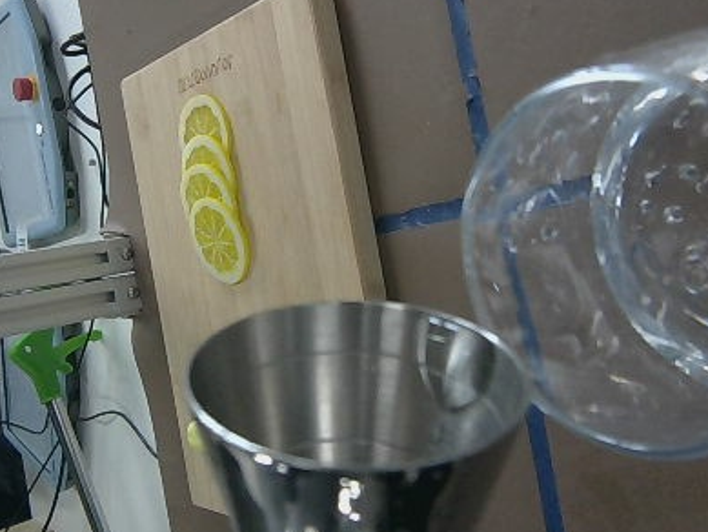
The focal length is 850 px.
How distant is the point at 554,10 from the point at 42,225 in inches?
32.18

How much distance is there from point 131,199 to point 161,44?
129 mm

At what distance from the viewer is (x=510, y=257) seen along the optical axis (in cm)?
16.0

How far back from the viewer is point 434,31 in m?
0.415

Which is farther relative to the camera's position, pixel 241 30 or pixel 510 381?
pixel 241 30

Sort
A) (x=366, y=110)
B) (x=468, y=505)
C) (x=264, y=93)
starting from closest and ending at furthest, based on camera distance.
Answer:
(x=468, y=505), (x=366, y=110), (x=264, y=93)

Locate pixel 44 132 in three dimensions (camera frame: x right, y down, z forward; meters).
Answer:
(-0.369, -0.159, 0.980)

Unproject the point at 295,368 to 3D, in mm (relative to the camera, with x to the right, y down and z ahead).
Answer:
(-12, 22, 181)

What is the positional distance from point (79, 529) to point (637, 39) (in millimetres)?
1057

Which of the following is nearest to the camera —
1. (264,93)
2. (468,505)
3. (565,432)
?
(468,505)

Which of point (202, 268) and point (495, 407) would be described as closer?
point (495, 407)

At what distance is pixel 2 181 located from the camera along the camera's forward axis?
1.124m

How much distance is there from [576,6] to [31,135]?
32.57 inches

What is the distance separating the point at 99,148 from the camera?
0.935 metres

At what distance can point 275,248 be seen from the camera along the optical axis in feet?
1.691

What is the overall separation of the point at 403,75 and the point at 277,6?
9.4cm

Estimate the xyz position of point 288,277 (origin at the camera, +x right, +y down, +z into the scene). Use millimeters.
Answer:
(-40, 7, 511)

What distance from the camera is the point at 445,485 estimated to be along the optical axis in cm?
13.5

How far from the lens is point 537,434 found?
0.411 metres

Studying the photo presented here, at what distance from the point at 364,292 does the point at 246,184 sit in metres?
0.118

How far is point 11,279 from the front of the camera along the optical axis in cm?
61.6

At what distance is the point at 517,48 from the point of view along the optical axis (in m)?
0.381

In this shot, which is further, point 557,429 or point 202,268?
point 202,268
